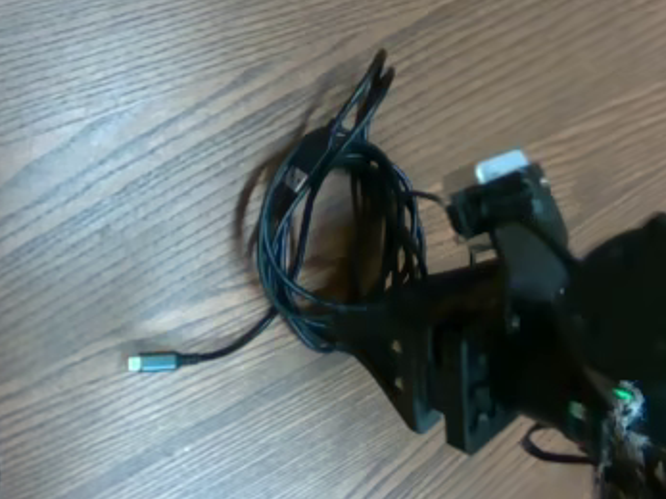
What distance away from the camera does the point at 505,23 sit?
48.4cm

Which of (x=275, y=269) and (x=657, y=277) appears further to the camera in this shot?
(x=275, y=269)

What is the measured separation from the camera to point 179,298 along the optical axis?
1.244 ft

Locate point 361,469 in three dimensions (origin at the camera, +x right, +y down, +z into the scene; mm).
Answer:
(20, 154, 442)

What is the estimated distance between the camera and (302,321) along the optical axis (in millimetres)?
403

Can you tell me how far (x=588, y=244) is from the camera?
53.1cm

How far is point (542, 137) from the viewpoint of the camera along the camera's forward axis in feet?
1.65

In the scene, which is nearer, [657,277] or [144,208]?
[657,277]

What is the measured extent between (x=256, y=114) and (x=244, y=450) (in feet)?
0.71

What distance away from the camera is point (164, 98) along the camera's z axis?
370 millimetres

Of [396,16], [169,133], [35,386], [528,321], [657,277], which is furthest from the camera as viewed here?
[396,16]

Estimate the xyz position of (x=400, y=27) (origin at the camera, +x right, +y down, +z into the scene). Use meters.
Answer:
(0.047, -0.158, 0.441)

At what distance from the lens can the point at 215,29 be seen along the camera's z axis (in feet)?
1.25

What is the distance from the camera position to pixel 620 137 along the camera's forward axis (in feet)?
1.78

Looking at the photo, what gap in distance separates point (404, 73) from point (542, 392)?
25.2cm

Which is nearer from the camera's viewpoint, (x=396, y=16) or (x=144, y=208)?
(x=144, y=208)

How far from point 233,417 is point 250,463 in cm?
3.4

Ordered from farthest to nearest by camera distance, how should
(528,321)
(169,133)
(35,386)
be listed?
(169,133)
(35,386)
(528,321)

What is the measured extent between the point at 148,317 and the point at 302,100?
170mm

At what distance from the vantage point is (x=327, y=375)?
42.7 centimetres

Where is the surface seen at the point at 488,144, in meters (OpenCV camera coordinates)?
(0.118, -0.080, 0.481)

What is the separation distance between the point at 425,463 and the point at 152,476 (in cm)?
20.0

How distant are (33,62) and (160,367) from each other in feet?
0.62
